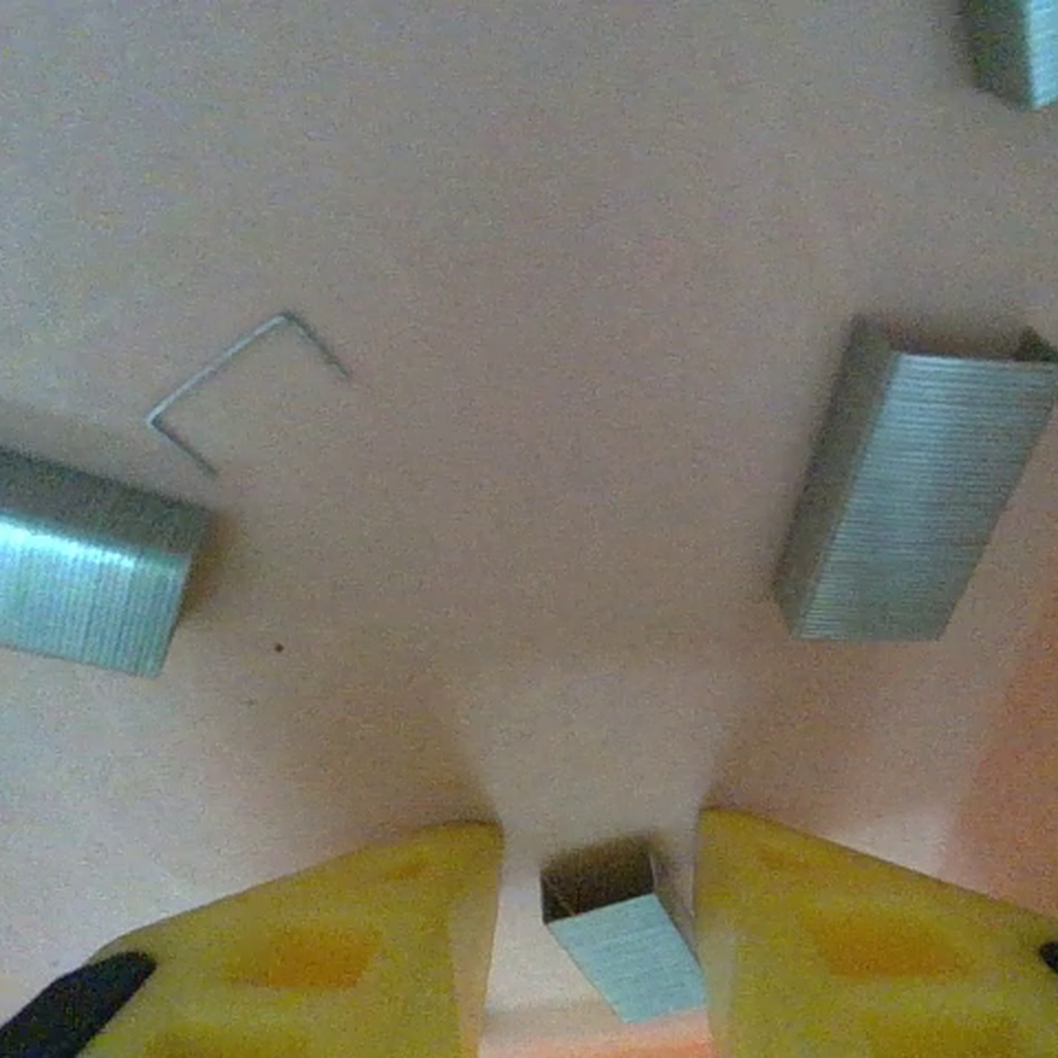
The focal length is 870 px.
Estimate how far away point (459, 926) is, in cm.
7.4
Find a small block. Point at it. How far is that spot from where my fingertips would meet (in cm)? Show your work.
Where the fingertips would meet: at (587, 858), depth ≈ 9.3 cm
Small block: at (624, 944), depth ≈ 9.3 cm
Forward = object depth - fingertip depth = 9.3 - 9.3 = 0.0 cm
Right of the fingertips ≈ 0.4 cm
Down from the fingertips ≈ 0.9 cm
Straight-line distance = sqrt(forward^2 + right^2 + down^2) = sqrt(0.0^2 + 0.4^2 + 0.9^2) = 1.0 cm
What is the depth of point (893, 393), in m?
0.053
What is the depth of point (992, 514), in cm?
6.0
